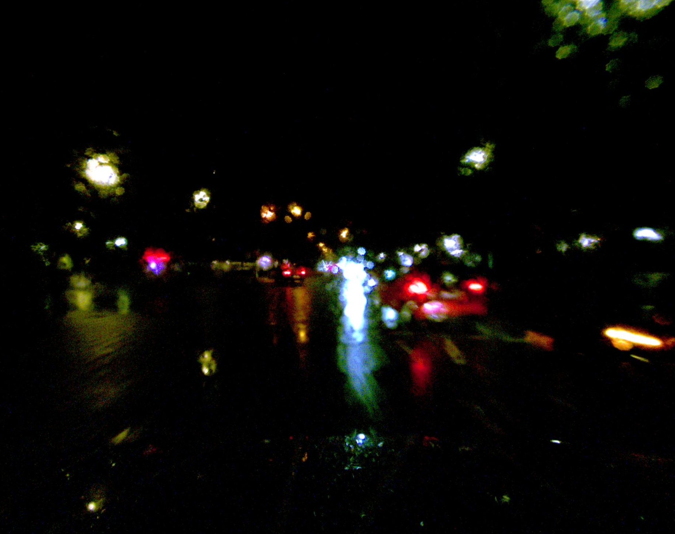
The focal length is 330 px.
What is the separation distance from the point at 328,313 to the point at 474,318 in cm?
458

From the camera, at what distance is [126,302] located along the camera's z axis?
625 inches

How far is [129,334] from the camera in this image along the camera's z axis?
7544 mm

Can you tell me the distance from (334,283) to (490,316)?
15152 millimetres

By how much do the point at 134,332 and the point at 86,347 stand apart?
1.45 metres

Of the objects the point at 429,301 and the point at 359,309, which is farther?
the point at 359,309

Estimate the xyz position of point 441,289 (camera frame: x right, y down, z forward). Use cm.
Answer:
(215, 47, 720)

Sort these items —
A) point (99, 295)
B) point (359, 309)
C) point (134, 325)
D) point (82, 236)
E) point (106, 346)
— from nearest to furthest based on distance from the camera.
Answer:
point (106, 346), point (134, 325), point (359, 309), point (99, 295), point (82, 236)

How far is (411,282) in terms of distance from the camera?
7.82m

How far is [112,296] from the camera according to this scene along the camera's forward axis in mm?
17837

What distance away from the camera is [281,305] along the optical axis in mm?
13216

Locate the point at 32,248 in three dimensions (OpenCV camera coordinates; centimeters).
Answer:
(-918, -56, 920)

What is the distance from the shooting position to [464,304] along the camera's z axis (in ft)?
24.0

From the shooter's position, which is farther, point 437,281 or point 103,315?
point 103,315

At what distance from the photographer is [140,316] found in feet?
34.3

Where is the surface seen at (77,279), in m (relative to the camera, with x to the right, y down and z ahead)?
(-7.84, 0.37, 9.35)

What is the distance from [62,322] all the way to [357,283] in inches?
636

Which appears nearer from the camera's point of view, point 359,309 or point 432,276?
point 432,276

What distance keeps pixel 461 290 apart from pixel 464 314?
1.57 ft

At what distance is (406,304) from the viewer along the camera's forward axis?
7.36m

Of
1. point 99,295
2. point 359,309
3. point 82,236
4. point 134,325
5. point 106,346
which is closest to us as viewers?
point 106,346

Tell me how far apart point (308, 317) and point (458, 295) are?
4.35 m

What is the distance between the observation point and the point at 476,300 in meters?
7.41
